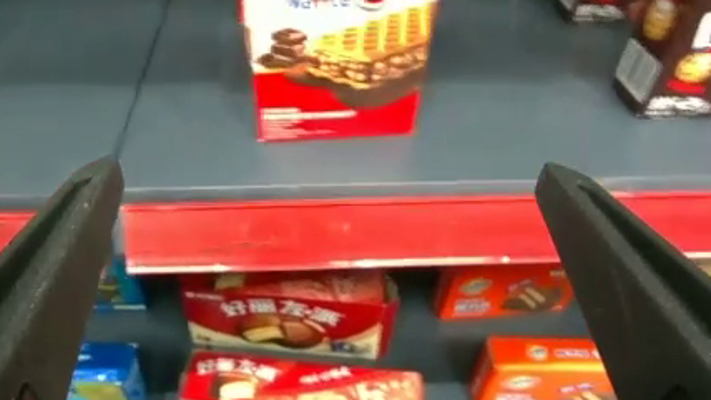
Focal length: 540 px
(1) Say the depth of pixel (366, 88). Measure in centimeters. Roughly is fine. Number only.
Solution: 31
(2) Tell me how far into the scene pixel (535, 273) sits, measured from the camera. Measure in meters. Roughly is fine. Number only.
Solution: 0.66
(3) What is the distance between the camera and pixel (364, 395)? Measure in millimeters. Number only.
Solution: 501
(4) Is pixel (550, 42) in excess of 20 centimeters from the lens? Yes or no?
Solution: Yes
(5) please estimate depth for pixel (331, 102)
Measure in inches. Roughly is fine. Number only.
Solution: 12
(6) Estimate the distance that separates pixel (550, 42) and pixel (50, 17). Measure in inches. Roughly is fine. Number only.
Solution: 16
